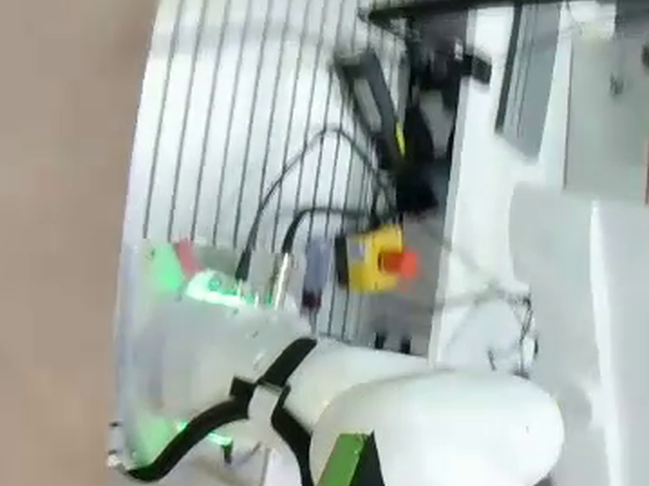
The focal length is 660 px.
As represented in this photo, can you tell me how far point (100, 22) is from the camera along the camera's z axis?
0.439 meters

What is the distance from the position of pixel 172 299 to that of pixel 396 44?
499mm

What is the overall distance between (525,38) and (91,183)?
0.761 meters

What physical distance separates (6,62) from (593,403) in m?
0.800

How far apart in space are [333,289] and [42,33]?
528mm

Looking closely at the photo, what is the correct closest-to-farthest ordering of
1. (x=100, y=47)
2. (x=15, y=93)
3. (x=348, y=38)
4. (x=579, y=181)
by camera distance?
1. (x=15, y=93)
2. (x=100, y=47)
3. (x=348, y=38)
4. (x=579, y=181)

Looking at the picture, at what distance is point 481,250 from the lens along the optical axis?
3.063 ft

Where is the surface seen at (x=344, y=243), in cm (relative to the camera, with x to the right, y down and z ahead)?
(2.5, 0.0, 84.4)

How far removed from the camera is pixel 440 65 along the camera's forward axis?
886 millimetres

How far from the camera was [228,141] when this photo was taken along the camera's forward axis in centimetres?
71.6

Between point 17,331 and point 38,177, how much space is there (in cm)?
10.5

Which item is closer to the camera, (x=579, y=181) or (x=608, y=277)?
(x=608, y=277)

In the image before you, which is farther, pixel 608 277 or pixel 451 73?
pixel 451 73

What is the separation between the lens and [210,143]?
69.8 cm

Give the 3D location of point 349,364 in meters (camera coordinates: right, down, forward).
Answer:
(0.019, 0.095, 0.507)

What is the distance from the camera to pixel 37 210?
16.64 inches

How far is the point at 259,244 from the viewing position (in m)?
0.757

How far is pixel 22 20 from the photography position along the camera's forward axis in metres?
0.396

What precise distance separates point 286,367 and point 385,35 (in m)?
0.543

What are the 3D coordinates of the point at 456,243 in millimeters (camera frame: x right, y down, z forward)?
(179, 0, 882)

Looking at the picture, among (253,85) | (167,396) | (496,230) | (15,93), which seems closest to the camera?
(15,93)

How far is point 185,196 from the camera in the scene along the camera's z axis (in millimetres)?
681

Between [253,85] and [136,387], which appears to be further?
[253,85]
